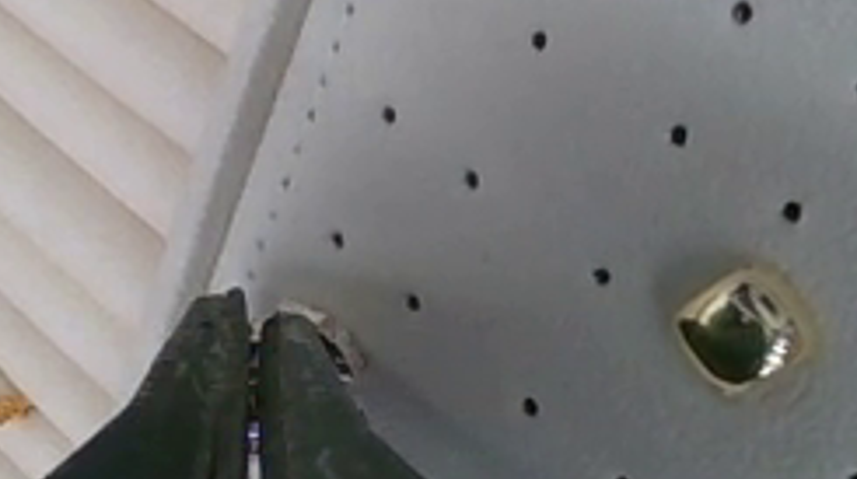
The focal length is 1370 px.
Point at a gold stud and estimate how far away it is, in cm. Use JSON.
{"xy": [750, 326], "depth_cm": 11.6}
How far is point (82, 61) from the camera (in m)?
0.180
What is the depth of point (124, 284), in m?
0.183
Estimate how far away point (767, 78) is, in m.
0.112
